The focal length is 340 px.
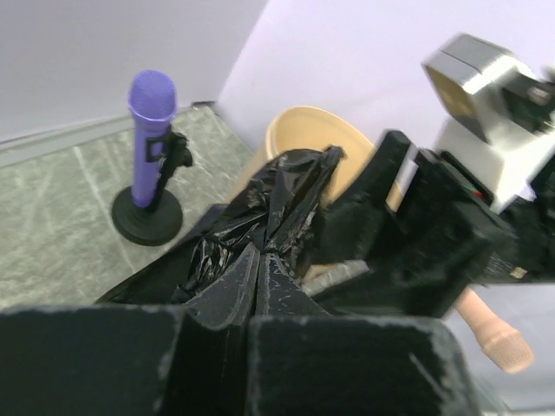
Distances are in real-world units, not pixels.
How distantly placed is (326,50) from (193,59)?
257 millimetres

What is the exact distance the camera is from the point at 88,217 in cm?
51.0

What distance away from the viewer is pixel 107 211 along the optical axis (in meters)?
0.532

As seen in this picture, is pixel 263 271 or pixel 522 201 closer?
pixel 263 271

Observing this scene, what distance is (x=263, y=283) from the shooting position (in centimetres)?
9.6

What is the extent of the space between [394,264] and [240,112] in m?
0.707

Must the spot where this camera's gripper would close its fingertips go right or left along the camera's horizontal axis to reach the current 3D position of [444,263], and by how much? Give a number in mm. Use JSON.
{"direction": "right", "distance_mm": 82}

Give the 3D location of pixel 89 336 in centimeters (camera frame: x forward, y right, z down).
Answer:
(3.2, -1.8, 1.2)

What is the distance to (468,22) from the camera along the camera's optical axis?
0.512m

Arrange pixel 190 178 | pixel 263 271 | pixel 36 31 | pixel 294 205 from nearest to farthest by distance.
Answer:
pixel 263 271 < pixel 294 205 < pixel 36 31 < pixel 190 178

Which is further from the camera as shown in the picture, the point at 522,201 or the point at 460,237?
the point at 522,201

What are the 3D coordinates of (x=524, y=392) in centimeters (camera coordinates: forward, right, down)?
(73.2, 54.0, 39.7)

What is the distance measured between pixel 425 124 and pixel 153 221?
1.643 feet

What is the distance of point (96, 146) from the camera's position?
1.921 ft

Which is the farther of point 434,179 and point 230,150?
point 230,150

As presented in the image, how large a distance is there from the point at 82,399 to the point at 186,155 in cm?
46.7

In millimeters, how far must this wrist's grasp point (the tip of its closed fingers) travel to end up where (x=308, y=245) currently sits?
72

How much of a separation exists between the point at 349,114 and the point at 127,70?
0.415 m

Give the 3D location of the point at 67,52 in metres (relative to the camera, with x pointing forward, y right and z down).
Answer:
(0.465, -0.290, -0.219)

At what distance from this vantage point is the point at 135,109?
34.0cm

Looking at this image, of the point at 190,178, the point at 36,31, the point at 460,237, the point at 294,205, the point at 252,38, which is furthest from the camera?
the point at 252,38

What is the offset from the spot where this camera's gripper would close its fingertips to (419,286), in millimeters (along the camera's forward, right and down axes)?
(13, 75, 19)

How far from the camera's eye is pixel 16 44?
40.9 centimetres

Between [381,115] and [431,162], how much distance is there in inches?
19.29

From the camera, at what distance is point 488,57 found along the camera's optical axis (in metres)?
0.145

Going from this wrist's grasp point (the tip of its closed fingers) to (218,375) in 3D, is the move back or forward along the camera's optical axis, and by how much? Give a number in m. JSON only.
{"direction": "back", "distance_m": 0.094}

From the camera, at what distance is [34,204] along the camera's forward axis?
481 mm
